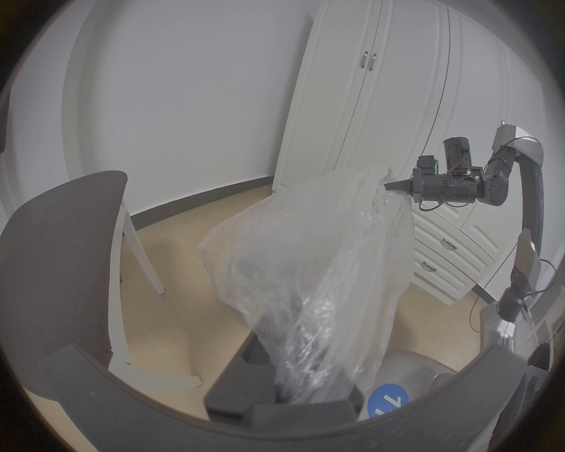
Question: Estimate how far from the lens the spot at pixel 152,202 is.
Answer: around 25.2 inches

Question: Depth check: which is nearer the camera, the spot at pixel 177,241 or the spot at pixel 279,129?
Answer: the spot at pixel 177,241

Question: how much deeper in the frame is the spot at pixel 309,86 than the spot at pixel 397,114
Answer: around 6.7 inches

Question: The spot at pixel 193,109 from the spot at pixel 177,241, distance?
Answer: around 25.8 inches

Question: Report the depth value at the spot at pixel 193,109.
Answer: around 22.1 inches

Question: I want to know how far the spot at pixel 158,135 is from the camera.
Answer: around 19.8 inches

